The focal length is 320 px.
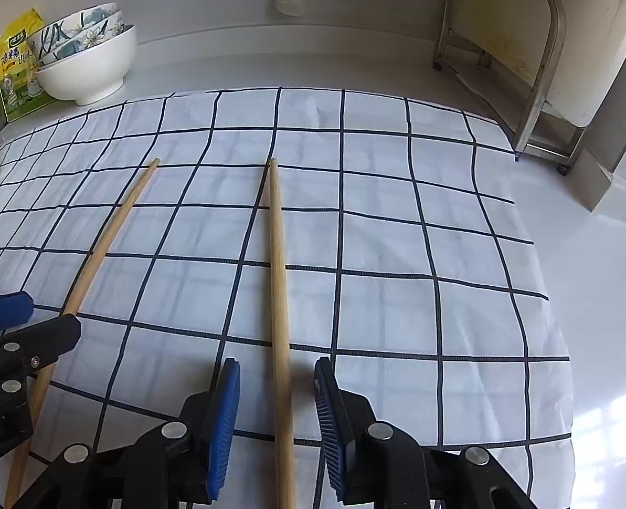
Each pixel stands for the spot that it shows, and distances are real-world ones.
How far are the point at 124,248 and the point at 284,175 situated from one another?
10.4cm

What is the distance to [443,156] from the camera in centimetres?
20.5

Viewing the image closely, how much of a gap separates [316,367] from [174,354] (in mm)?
61

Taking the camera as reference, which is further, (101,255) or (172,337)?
(101,255)

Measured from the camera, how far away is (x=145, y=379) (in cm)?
11.5

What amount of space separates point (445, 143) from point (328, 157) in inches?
3.28

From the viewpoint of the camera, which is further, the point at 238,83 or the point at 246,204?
the point at 238,83

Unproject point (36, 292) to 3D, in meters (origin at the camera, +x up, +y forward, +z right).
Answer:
(-0.016, 0.136, -0.160)

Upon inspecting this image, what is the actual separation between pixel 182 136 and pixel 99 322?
0.500 feet

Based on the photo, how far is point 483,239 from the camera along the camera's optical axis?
17.0 centimetres

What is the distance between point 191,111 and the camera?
22.1 cm

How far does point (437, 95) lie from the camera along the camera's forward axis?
0.997 feet

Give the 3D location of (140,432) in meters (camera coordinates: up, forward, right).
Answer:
(-0.070, 0.101, -0.068)

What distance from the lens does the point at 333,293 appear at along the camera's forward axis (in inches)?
5.69

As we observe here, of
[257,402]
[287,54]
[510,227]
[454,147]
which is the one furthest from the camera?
[287,54]

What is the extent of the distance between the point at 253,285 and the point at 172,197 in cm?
8.4

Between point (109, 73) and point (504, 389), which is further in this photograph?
point (109, 73)

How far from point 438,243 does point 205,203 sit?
0.431ft

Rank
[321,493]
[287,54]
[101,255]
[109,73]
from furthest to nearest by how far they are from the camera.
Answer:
[287,54] → [109,73] → [101,255] → [321,493]

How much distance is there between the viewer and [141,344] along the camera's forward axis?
0.408 ft

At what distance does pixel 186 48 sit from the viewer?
345 mm

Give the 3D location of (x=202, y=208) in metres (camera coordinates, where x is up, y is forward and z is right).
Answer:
(0.027, 0.175, -0.062)

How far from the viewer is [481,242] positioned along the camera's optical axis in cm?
16.9
